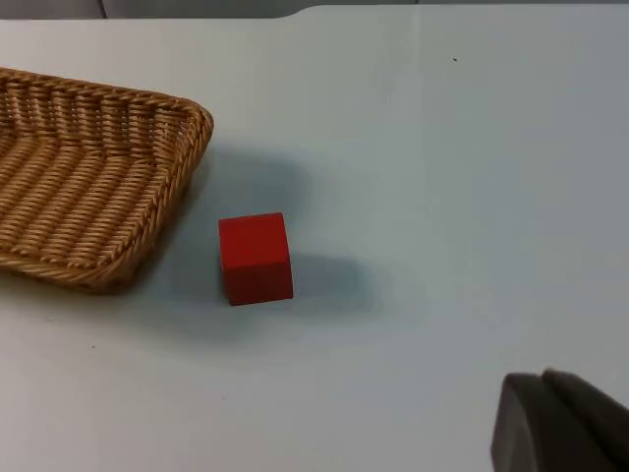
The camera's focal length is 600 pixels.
dist the cube located at 257,258 to pixel 438,159?
About 22.2 cm.

Say the depth of the cube located at 257,258.
About 42.6 cm.

Measure the straight-line distance from pixel 495,157 to pixel 26,410.
About 43.7 cm.

How far is pixel 490,218 from me, looking through this camera?
About 50.7 cm.

Could you estimate how far pixel 595,399 is from the camera?
About 10.6 cm.

Please estimate how far pixel 190,386 lies from pixel 490,218.
About 28.0 cm.

how far between pixel 440,146 and pixel 595,399
About 48.5 cm.

Of pixel 440,146 and pixel 26,410, which lies nearer to the camera?
Pixel 26,410.

